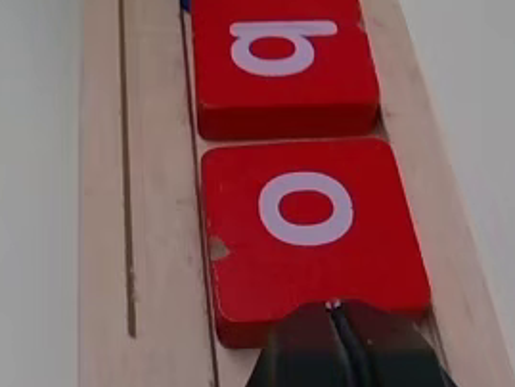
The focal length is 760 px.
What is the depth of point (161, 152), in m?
0.131
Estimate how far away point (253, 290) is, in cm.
11.2
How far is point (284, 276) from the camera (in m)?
0.114
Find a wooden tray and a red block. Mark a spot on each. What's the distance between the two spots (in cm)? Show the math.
Wooden tray: pixel (159, 382), depth: about 11.2 cm
Red block: pixel (309, 223), depth: about 11.9 cm
Gap across the image: about 3.3 cm
Depth gap = 11.9 - 11.2 = 0.7 cm
Straight-line distance = sqrt(gap across the image^2 + depth gap^2) = sqrt(3.3^2 + 0.7^2) = 3.4 cm
